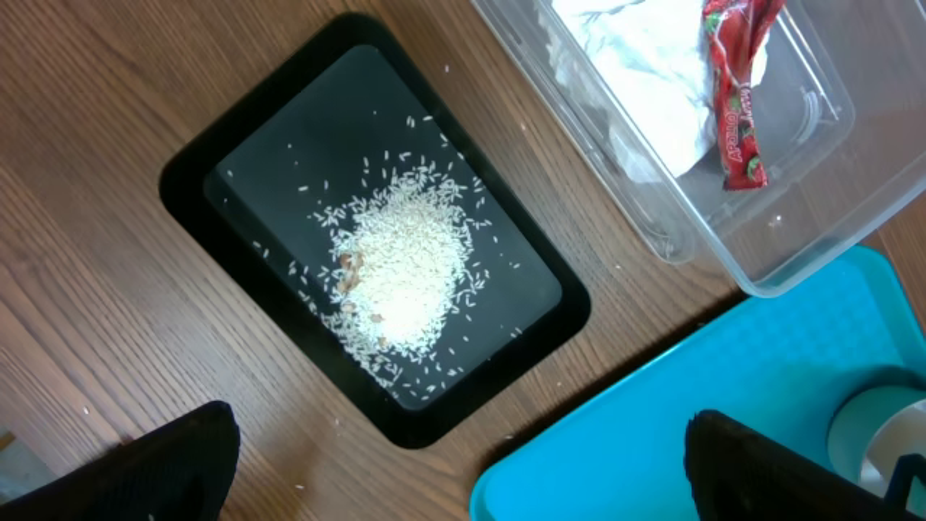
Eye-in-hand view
- the black tray near column 336, row 102 vertical offset from gripper line, end-effector frame: up: 2.7 cm
- the black tray near column 336, row 102 range from camera: 34.0 cm
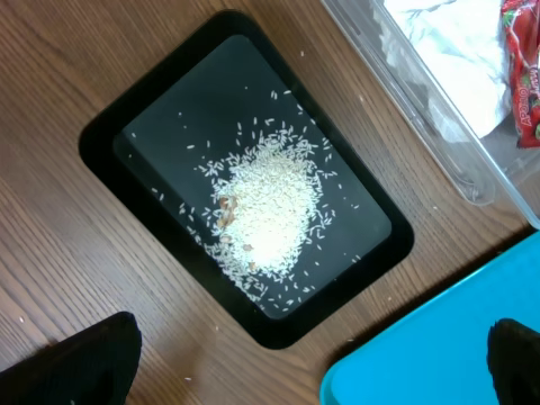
- the black tray near column 183, row 107 vertical offset from gripper line, end-effector frame: up: 0.3 cm
- the black tray near column 183, row 107 range from camera: 34.3 cm
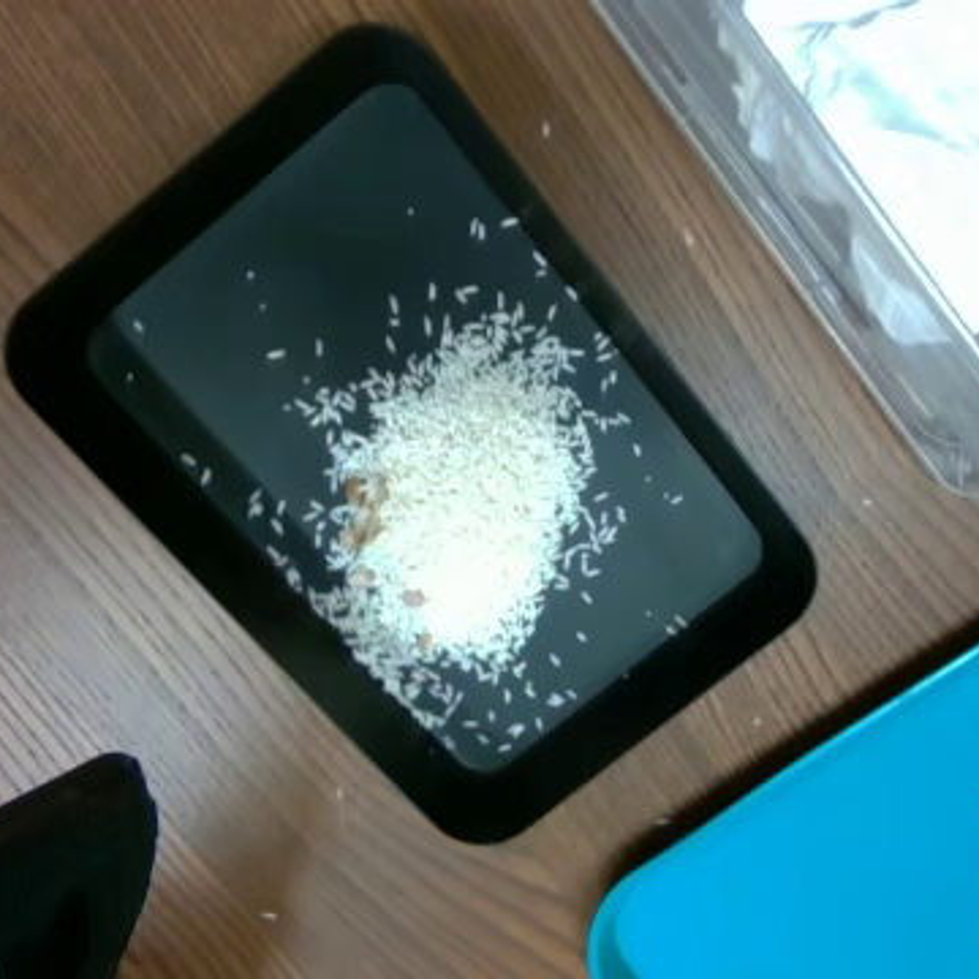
- the black tray near column 314, row 218 vertical offset from gripper line, end-effector frame: up: 1.8 cm
- the black tray near column 314, row 218 range from camera: 34.1 cm
